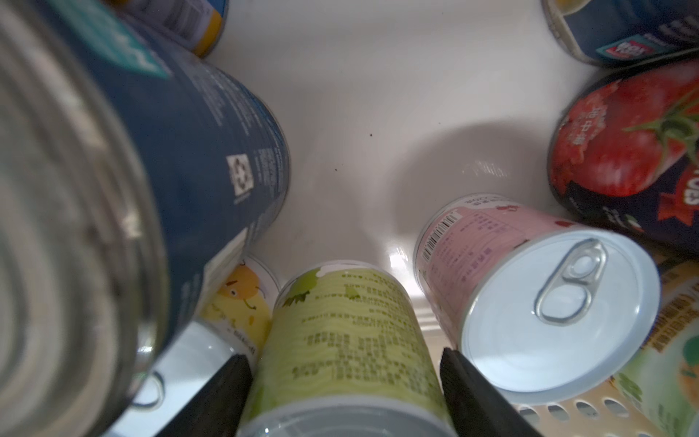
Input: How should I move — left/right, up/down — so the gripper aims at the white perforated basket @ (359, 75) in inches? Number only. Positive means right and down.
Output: [+0.3, -3.8]
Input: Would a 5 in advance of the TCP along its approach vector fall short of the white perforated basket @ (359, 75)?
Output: no
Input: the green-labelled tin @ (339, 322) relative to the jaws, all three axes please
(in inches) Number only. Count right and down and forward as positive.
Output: [-0.1, -1.2, -0.3]
